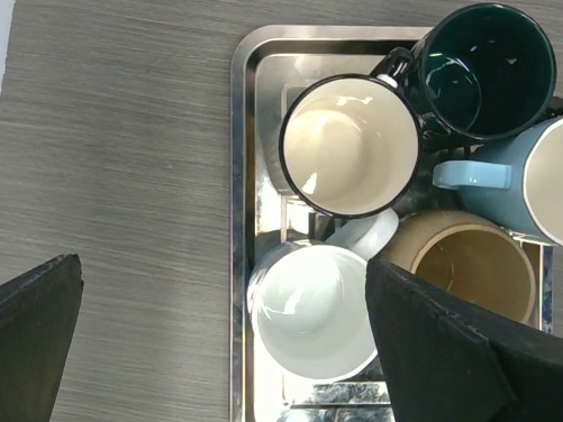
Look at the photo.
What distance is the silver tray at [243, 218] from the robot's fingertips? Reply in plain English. The silver tray at [243, 218] is located 24.2 cm from the end effector's fingertips.
